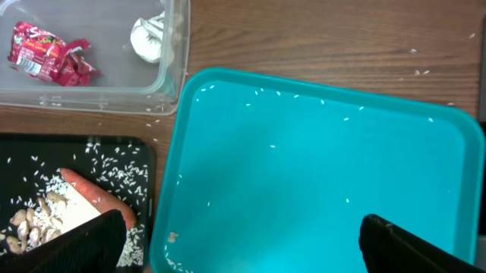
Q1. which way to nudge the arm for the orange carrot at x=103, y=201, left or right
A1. Left.

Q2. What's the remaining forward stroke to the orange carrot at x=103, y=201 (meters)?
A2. 0.180 m.

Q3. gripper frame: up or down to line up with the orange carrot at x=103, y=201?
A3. Down.

